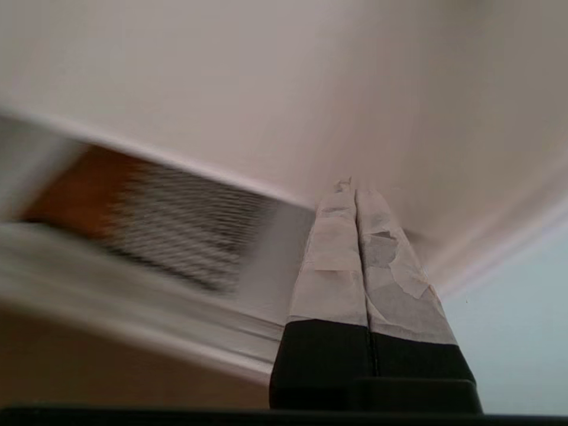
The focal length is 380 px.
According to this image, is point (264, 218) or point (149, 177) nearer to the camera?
point (149, 177)

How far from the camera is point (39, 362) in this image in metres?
0.78

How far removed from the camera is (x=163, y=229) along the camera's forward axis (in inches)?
28.24

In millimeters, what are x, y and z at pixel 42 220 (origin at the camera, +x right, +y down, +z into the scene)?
(-445, 15, 738)

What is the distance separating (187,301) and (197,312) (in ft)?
0.11

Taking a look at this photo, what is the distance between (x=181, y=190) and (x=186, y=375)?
1.259 ft

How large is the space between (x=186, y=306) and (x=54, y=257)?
0.29 meters

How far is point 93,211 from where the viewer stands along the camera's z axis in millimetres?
732

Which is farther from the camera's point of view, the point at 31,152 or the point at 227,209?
the point at 31,152

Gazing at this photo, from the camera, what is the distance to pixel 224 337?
0.78 m

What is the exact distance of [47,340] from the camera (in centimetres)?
80.4

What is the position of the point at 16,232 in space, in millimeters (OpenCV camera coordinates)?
(-545, 41, 820)

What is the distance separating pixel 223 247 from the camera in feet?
2.33

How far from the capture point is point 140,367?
80.1 cm

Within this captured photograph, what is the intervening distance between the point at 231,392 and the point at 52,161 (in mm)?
641

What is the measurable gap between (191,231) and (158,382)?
1.089ft

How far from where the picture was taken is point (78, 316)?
76.4cm

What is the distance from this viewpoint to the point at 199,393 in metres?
0.79

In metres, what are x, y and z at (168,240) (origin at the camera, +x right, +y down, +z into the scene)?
(-0.207, 0.050, 0.710)

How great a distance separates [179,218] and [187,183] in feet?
0.26
